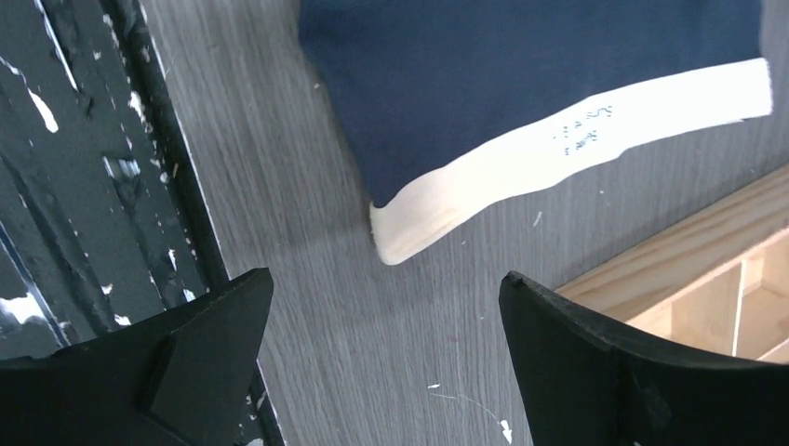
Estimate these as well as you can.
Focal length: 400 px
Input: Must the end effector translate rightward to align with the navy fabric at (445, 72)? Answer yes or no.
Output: Yes.
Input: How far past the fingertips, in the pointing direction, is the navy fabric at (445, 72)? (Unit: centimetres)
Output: 9.4 cm.
